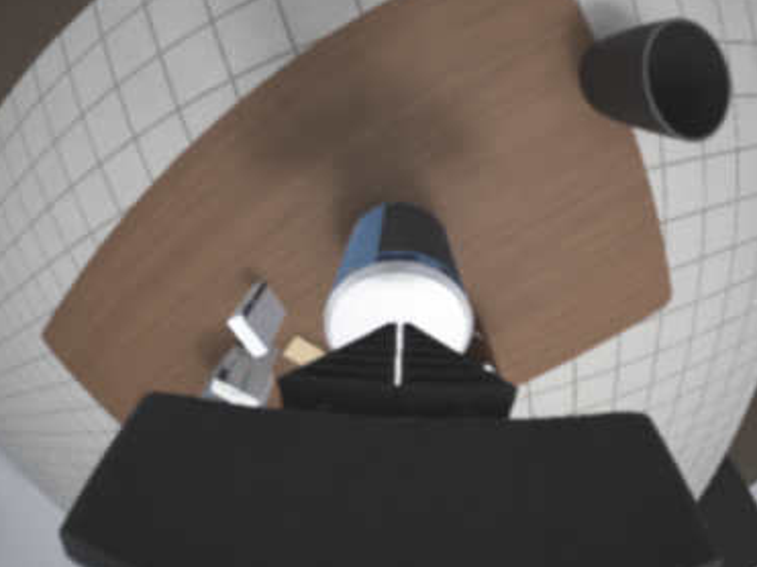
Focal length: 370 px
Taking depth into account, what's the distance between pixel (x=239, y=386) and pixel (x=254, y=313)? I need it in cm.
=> Around 6.1 cm
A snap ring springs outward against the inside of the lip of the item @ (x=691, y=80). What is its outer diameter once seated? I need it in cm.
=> Around 6.6 cm
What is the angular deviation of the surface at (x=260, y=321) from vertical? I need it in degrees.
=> Around 1°
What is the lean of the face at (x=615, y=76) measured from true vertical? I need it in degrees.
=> Around 2°
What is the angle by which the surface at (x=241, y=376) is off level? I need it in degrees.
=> Around 90°
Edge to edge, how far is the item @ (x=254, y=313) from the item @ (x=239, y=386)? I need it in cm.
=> Around 3.0 cm
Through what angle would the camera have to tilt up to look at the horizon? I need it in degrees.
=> Around 62°
